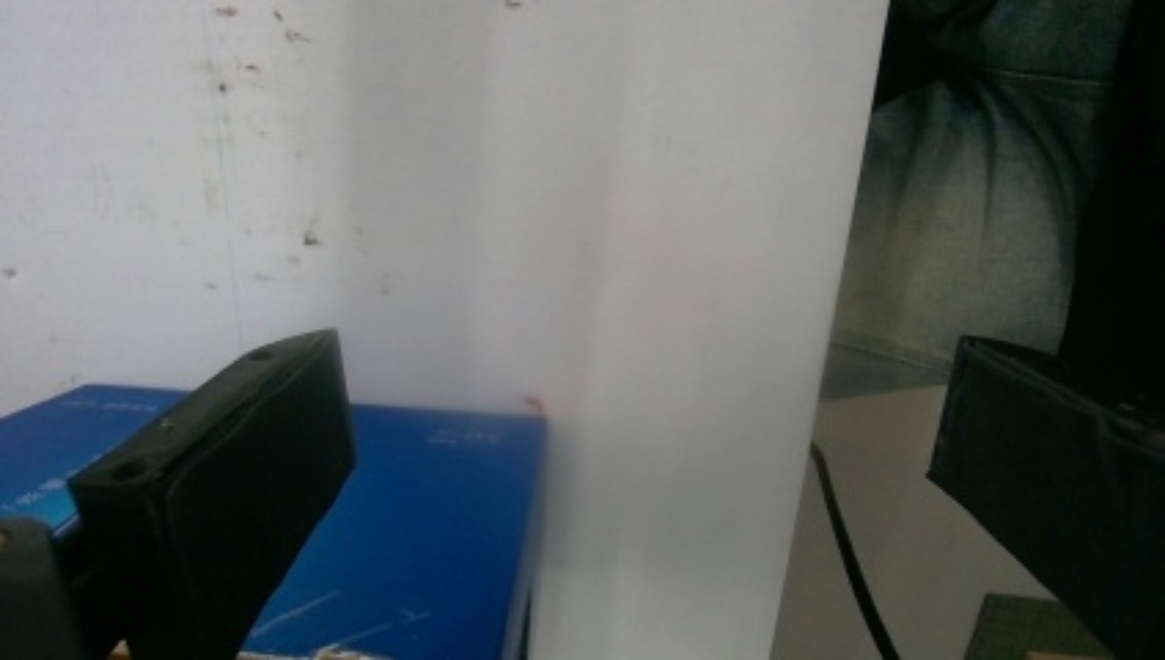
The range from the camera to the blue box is 8.1 inches.
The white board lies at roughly 11.1 inches from the camera.
